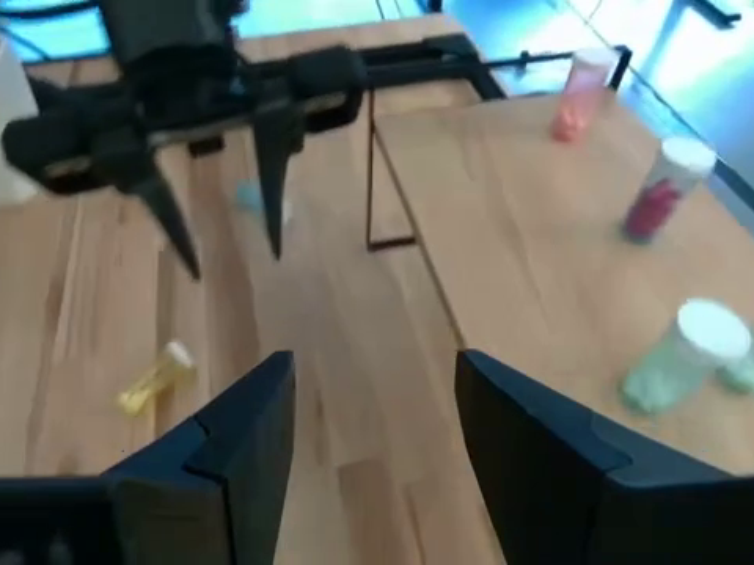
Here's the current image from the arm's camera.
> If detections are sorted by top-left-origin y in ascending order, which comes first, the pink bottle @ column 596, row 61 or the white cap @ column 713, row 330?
The pink bottle
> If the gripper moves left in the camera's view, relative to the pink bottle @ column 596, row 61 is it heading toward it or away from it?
Away from it
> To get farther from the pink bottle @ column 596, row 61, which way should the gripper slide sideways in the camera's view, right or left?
Left
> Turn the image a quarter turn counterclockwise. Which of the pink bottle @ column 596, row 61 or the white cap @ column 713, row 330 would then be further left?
The pink bottle
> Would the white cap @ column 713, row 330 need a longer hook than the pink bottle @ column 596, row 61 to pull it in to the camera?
No
